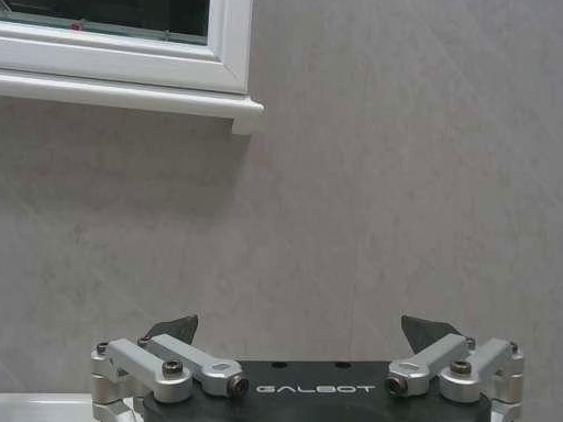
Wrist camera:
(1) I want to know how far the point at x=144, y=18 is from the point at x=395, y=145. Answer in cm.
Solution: approx 37.8 cm
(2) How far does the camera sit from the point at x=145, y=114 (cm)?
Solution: About 57.8 cm from the camera.
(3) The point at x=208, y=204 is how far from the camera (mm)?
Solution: Looks like 590 mm.
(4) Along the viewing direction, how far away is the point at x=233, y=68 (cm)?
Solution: It's about 48.6 cm away.
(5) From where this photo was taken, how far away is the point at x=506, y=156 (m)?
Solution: That's 0.667 m.
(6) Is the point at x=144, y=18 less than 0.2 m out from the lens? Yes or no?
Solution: no
